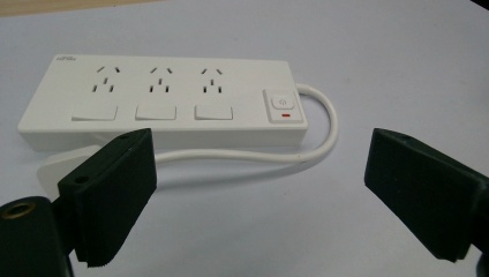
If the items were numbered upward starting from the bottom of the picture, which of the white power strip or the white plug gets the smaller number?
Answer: the white plug
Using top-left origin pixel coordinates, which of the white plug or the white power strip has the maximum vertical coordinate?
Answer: the white plug
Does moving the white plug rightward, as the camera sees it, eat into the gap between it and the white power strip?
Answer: yes
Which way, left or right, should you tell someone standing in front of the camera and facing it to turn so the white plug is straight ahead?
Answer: right
